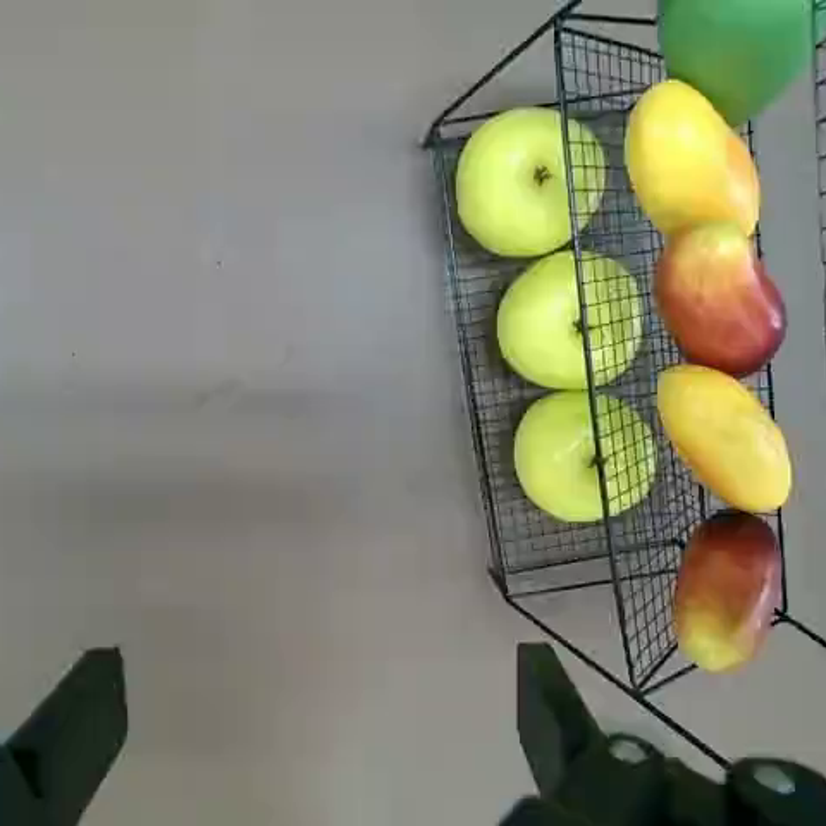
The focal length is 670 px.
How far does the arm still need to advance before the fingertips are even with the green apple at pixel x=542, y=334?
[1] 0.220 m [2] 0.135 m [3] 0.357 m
3
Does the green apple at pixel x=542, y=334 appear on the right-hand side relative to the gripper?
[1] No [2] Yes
2
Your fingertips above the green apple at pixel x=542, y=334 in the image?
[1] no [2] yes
1
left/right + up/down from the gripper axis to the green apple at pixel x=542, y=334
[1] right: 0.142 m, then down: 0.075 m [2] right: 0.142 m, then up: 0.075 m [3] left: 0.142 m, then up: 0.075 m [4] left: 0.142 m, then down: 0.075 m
2
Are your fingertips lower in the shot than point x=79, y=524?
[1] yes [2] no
1
